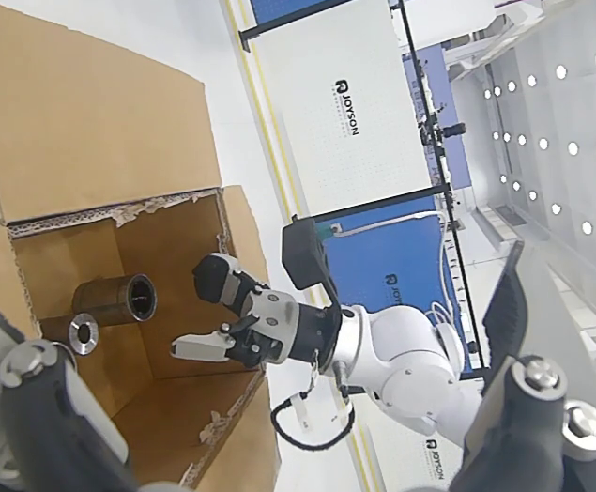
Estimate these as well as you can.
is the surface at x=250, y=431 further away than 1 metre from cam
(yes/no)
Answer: no
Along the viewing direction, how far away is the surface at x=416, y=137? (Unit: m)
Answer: ~2.982 metres
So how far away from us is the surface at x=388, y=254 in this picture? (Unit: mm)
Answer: ~3299 millimetres
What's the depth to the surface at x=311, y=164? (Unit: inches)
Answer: ~126.9 inches
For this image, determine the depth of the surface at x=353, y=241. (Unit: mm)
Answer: ~3345 millimetres
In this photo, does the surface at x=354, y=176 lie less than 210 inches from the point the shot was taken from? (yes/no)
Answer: yes
